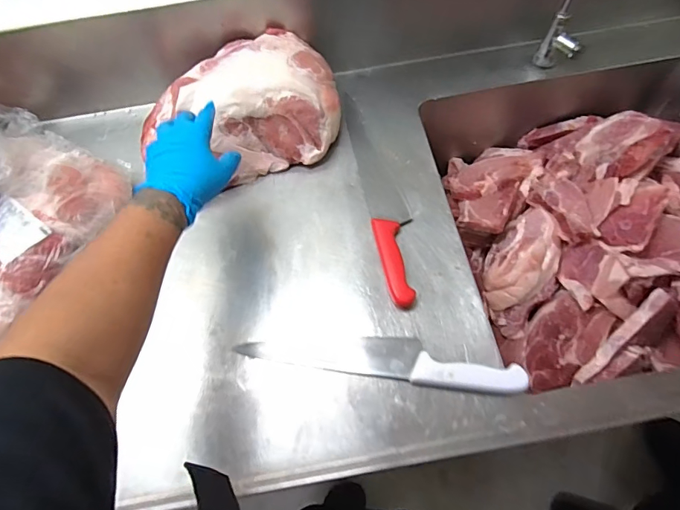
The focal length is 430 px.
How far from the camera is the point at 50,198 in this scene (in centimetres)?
58.6

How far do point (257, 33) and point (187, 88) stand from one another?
0.553 ft

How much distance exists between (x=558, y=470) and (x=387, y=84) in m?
1.184

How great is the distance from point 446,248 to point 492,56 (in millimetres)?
429

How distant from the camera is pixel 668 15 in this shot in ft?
2.833

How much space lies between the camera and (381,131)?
2.443ft

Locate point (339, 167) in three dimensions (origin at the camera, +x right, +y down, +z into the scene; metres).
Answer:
(-0.001, -0.145, 0.711)

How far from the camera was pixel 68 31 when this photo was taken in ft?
2.437

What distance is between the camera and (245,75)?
66.1 cm

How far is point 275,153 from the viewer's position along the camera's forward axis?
69.7 cm

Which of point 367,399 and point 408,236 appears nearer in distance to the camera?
point 367,399

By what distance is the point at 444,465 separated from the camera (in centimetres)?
128.2

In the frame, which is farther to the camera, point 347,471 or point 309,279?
point 309,279

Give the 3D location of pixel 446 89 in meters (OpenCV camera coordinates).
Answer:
(0.192, -0.300, 0.779)

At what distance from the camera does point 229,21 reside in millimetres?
713

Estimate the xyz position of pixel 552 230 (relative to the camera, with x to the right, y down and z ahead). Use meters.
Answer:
(0.386, -0.045, 0.781)

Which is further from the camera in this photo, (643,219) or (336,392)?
(643,219)

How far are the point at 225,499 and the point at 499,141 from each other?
2.891 ft

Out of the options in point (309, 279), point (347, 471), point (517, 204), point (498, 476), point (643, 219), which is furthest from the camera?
point (498, 476)

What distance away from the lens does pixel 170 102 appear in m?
0.669

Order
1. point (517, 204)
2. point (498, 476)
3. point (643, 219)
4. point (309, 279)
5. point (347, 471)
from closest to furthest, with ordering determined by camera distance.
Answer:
point (347, 471)
point (309, 279)
point (643, 219)
point (517, 204)
point (498, 476)

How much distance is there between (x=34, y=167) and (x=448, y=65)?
0.703 meters

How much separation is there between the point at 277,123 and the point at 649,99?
0.760 m
